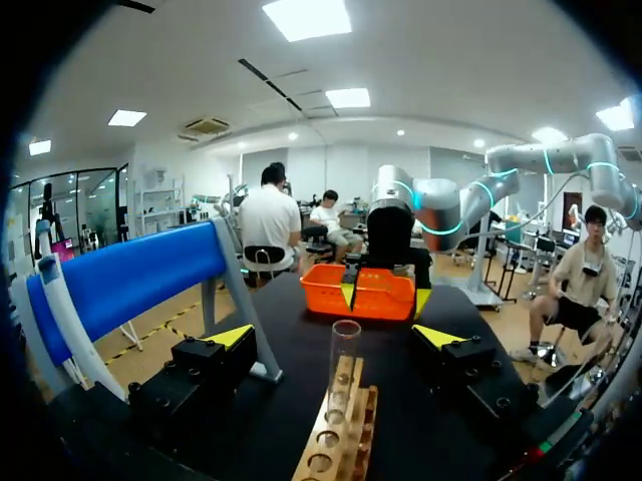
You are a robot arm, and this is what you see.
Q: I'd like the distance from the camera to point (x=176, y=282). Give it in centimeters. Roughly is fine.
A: 18 cm from the camera.
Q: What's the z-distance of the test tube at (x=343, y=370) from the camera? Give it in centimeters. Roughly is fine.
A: That's 15 cm.
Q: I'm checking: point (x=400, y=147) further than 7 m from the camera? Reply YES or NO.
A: NO
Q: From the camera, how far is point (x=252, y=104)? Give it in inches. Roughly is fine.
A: Maybe 101 in.
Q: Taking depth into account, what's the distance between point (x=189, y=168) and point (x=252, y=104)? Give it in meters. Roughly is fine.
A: Roughly 2.62 m.
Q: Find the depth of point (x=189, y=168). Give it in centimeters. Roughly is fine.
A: Maybe 399 cm.
